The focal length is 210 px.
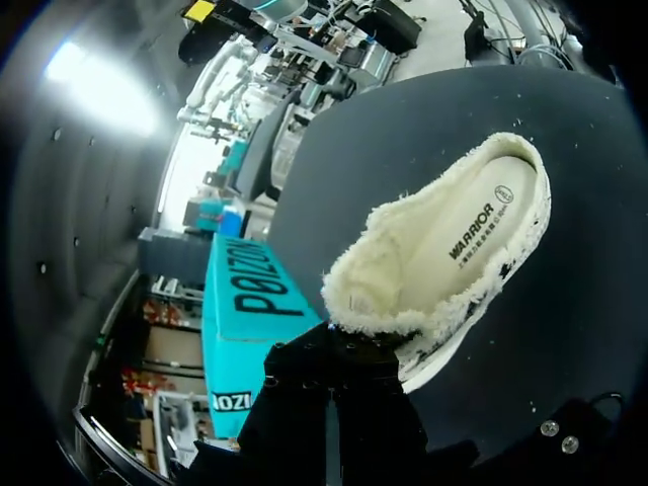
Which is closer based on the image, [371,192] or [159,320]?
[371,192]

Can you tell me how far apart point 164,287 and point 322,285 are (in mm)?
4072

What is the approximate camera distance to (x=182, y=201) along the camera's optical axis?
4333 mm

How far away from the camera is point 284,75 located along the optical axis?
2725 mm

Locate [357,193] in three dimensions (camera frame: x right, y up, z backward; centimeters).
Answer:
(3.5, 8.2, -30.1)

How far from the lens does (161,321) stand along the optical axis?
2660 mm

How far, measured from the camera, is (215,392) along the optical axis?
0.688 feet

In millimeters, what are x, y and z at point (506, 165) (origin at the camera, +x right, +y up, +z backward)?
(126, 62, -108)

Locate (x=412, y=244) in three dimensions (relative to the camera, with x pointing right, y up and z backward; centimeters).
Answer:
(5.1, 0.4, -13.2)

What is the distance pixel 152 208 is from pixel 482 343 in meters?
6.174

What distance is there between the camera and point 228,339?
200 millimetres

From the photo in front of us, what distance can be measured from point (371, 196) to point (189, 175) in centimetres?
558.5

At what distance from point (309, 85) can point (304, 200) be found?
2950mm

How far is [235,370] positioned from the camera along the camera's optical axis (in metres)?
0.215

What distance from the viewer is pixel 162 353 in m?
2.148

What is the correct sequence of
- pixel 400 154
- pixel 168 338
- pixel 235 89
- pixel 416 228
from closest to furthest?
pixel 416 228 < pixel 400 154 < pixel 235 89 < pixel 168 338

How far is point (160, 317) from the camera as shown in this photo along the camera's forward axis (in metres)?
2.661

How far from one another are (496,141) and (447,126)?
108mm

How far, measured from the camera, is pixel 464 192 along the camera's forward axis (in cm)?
13.0

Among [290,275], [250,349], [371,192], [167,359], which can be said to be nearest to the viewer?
[250,349]

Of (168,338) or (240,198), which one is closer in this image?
(240,198)

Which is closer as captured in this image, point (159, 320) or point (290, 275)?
point (290, 275)

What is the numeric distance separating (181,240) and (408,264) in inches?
67.56
